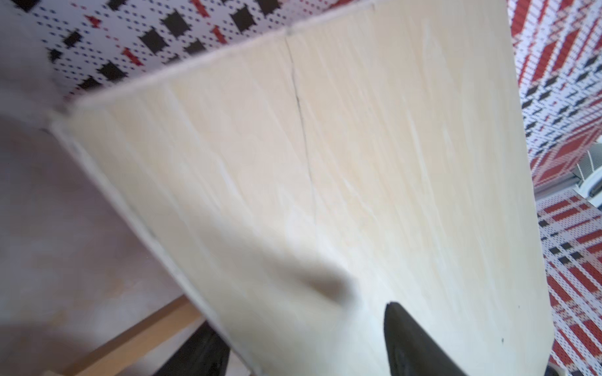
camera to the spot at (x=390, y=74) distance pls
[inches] approx. 4.3 in
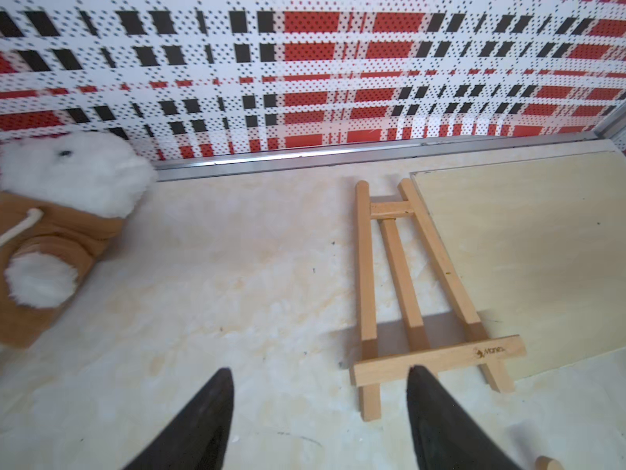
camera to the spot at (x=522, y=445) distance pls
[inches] approx. 11.1 in
